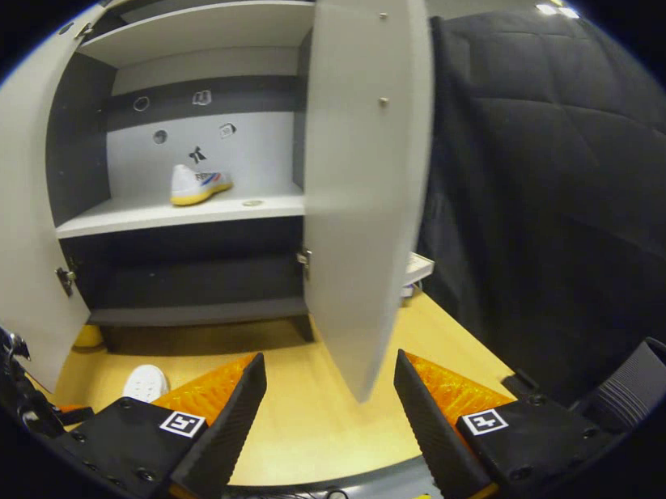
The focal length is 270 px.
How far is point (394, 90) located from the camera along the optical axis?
0.441 feet

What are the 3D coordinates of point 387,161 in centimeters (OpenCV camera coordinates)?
(3.7, -6.7, 16.1)

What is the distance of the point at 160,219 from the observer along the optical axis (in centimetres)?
31.7

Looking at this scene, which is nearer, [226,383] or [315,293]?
[226,383]

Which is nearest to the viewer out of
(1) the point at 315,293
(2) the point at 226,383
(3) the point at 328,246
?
(2) the point at 226,383

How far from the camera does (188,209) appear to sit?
13.79 inches

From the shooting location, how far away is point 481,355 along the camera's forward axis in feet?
1.614

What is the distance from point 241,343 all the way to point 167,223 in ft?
1.000

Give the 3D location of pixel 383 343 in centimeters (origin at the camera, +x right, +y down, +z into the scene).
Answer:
(4.4, 9.3, 21.0)

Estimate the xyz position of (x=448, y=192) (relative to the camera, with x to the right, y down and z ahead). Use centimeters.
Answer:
(47.2, -26.6, 95.4)

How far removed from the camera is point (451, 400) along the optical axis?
8.1 centimetres

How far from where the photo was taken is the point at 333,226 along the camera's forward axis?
28.1 centimetres

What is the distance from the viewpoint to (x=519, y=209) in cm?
66.1

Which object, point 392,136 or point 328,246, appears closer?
point 392,136

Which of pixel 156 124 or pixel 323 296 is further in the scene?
pixel 156 124

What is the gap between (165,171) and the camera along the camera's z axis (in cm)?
51.7

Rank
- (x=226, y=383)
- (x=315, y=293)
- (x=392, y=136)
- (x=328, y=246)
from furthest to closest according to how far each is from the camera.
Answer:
(x=315, y=293) → (x=328, y=246) → (x=392, y=136) → (x=226, y=383)

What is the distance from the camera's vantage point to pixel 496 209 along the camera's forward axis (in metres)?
0.752

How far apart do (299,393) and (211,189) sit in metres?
0.419

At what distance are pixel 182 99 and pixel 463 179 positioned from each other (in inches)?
38.18

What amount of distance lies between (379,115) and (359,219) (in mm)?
98

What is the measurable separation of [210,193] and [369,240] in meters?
0.318

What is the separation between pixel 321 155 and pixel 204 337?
463 millimetres
